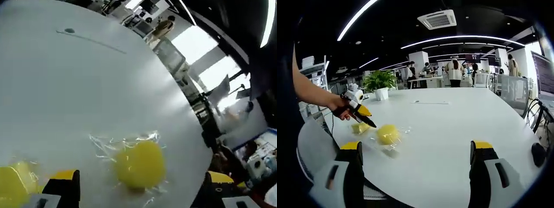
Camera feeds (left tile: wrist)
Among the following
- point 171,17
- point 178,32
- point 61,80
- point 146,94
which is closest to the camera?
point 61,80

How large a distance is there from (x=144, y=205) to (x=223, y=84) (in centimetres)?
84.4

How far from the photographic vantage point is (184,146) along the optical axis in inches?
13.38

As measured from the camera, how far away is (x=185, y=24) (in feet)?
13.91

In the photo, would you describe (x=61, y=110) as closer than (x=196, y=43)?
Yes

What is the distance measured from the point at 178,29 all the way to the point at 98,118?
5849 millimetres

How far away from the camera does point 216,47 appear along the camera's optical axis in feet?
11.32

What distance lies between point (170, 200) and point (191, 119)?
0.43 metres

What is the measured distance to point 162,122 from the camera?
325mm

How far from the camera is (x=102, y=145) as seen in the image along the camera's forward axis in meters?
0.16

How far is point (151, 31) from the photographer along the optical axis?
8.106 feet

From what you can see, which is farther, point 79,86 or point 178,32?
point 178,32

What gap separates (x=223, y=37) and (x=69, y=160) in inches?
172.24

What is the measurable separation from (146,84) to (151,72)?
0.14 m

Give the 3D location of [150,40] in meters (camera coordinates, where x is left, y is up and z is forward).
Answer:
(-0.299, 1.727, 2.854)

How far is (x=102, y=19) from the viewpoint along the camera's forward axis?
1.854 ft

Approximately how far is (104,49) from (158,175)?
371 mm

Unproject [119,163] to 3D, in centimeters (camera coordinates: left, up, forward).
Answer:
(2.6, -7.9, 14.4)

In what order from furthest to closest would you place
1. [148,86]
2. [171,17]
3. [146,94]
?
[171,17] → [148,86] → [146,94]

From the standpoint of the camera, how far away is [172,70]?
1.40m

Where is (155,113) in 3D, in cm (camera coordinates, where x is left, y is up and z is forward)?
(-4.8, -2.6, 32.6)

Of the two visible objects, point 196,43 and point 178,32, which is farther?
point 178,32

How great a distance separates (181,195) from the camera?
19.9 cm
